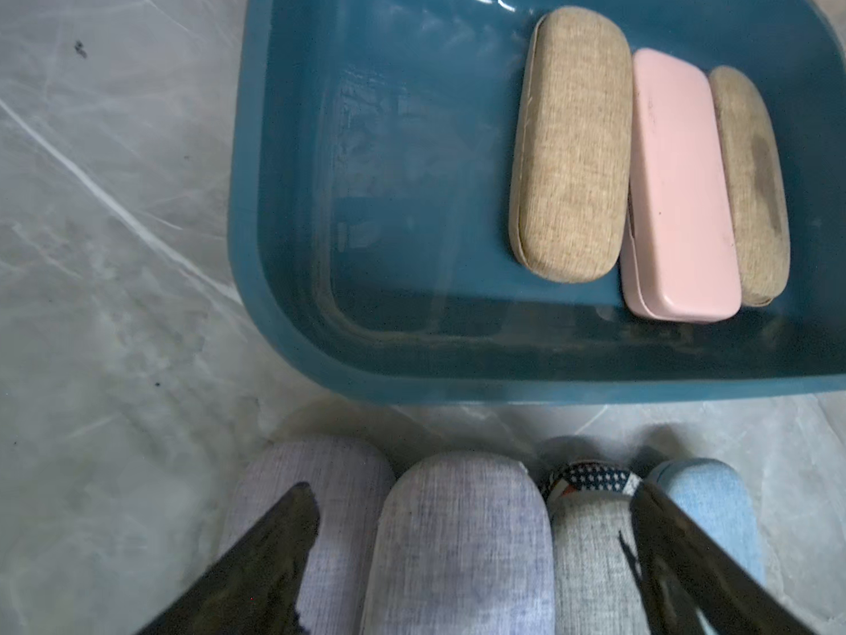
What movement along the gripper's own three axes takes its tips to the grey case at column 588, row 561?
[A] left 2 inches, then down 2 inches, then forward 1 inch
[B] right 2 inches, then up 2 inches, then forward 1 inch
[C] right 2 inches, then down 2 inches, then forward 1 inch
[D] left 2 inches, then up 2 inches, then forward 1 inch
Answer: [C] right 2 inches, then down 2 inches, then forward 1 inch
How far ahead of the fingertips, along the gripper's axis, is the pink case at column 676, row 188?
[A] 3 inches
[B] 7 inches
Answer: [B] 7 inches
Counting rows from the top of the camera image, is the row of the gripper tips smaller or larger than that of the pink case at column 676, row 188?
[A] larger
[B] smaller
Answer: [A] larger
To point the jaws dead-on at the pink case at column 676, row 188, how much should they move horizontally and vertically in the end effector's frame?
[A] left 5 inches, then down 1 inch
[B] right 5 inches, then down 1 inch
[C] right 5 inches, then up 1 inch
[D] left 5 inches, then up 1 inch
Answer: [C] right 5 inches, then up 1 inch
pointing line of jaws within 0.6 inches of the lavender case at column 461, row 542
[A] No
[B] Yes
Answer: [A] No
